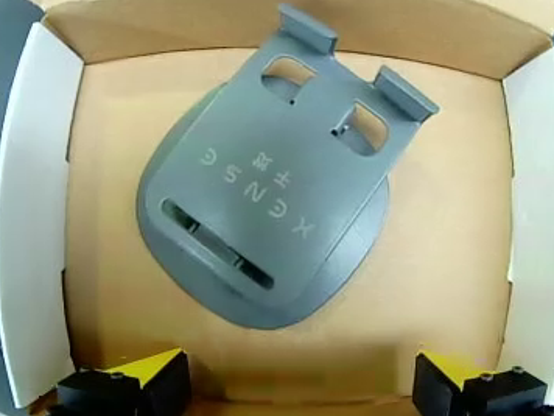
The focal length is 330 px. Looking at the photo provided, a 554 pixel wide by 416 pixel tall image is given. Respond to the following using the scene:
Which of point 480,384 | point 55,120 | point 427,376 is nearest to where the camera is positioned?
point 480,384

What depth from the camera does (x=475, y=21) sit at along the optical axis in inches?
3.30

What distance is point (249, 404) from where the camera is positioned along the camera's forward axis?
0.108 metres

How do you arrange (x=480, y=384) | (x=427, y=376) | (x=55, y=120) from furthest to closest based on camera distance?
(x=55, y=120) > (x=427, y=376) > (x=480, y=384)

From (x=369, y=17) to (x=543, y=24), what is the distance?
0.067 meters

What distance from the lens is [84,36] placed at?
0.100 m

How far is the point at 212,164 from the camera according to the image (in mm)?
89

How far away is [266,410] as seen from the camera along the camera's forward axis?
0.343 feet

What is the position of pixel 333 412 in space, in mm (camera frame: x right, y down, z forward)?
(20, 75, 103)

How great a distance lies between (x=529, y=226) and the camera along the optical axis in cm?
9.7

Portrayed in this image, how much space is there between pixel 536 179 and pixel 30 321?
0.648 ft

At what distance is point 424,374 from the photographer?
0.087 meters

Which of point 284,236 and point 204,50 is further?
point 204,50

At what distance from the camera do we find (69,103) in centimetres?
11.3

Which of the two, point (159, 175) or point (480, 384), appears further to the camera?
point (159, 175)

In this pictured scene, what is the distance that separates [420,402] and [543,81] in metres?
0.125

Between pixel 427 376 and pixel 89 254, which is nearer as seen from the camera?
pixel 427 376

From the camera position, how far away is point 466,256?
0.356 ft

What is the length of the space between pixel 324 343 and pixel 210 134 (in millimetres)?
79

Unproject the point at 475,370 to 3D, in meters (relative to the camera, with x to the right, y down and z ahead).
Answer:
(0.056, 0.045, 0.073)

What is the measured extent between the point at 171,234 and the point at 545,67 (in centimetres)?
14.3

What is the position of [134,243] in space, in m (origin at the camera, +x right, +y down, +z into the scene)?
(-0.052, 0.012, 0.112)

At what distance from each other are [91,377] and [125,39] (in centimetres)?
11.5
